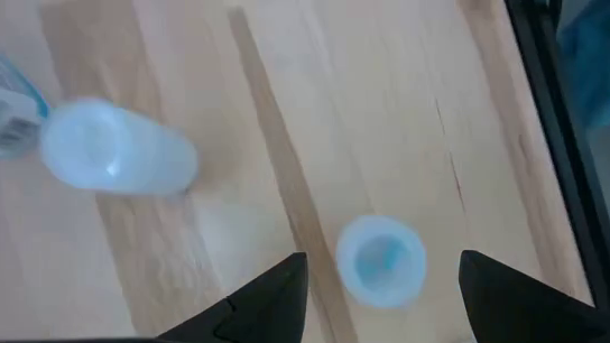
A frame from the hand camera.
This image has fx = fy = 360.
The white bottle @ [116, 153] appears at a camera distance of 5 inches.
